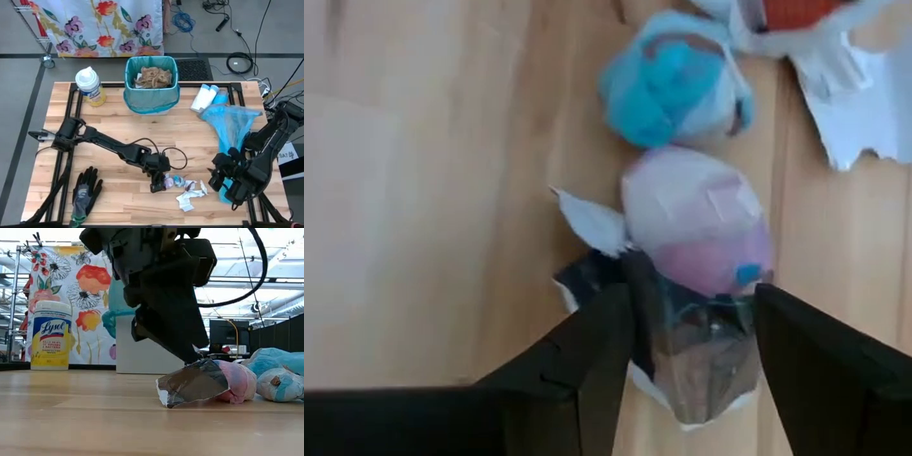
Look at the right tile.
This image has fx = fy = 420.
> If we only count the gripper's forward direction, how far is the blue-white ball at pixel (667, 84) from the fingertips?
36 mm.
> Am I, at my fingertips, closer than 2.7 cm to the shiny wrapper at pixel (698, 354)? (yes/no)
Yes.
